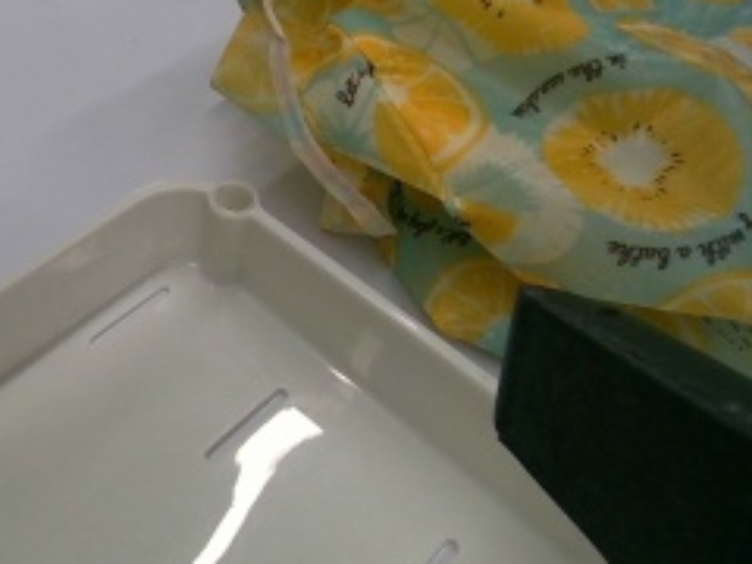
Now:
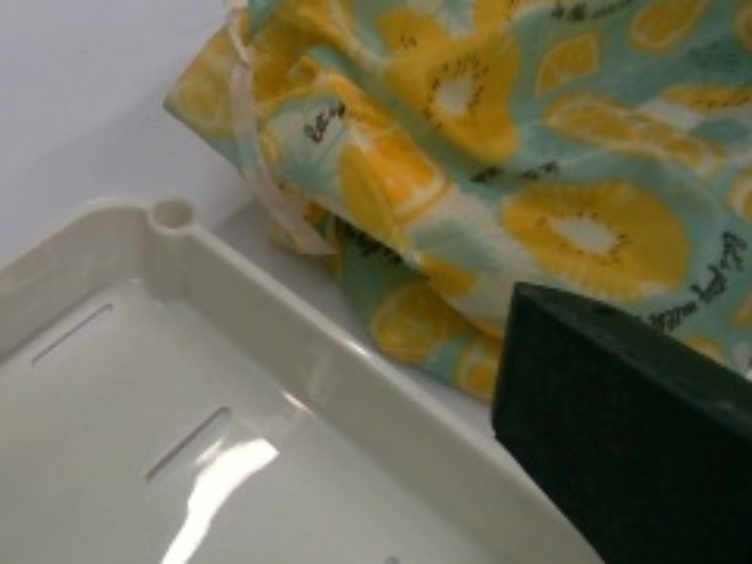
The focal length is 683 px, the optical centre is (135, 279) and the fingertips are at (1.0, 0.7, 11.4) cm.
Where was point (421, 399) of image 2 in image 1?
[483, 377]
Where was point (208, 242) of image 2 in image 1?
[268, 224]
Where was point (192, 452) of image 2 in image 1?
[244, 436]
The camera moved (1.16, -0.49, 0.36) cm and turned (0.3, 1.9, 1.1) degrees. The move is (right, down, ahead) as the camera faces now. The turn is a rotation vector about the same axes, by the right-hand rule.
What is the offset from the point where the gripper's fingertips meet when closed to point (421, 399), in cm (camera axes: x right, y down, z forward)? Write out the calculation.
Match in image 1: (483, 377)
Lens distortion: small
Without the rotation = (483, 377) rotated by (-0.3, -1.9, -1.1) degrees = (457, 373)
Disparity in x = 457 - 421 = 36 px
Pixels from centre = 457 - 135 = 322 px
Depth = (focal length * move right - pixels from centre * move ahead) / disparity = (683 * 1.16 - 322 * 0.36) / 36 = (792.28 - 115.92) / 36 = 676.36 / 36 = 18.8 cm
Right of the camera = (x - centre x) * depth / focal length = (421 - 135) * 18.8 / 683 = 7.9 cm
Down from the camera = (y - centre y) * depth / focal length = (399 - 279) * 18.8 / 683 = 3.3 cm
From the fingertips = (right, down, depth) - fingertips = (7.9, 3.3, 18.8) - (1.0, 0.7, 11.4) = (6.9, 2.6, 7.4) cm
Would the fingertips close on that exact spot? no
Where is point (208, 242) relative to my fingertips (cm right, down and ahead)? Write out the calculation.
Match in image 1: (268, 224)
Lens distortion: small
Without the rotation = (268, 224) rotated by (-0.3, -1.9, -1.1) degrees = (244, 226)
Disparity in x = 244 - 208 = 36 px
Pixels from centre = 244 - 135 = 109 px
Depth = (focal length * move right - pixels from centre * move ahead) / disparity = (683 * 1.16 - 109 * 0.36) / 36 = (792.28 - 39.24) / 36 = 753.04 / 36 = 20.9 cm
Right of the camera = (x - centre x) * depth / focal length = (208 - 135) * 20.9 / 683 = 2.2 cm
Down from the camera = (y - centre y) * depth / focal length = (242 - 279) * 20.9 / 683 = -1.1 cm
From the fingertips = (right, down, depth) - fingertips = (2.2, -1.1, 20.9) - (1.0, 0.7, 11.4) = (1.2, -1.8, 9.5) cm
Would the fingertips close on that exact spot? no
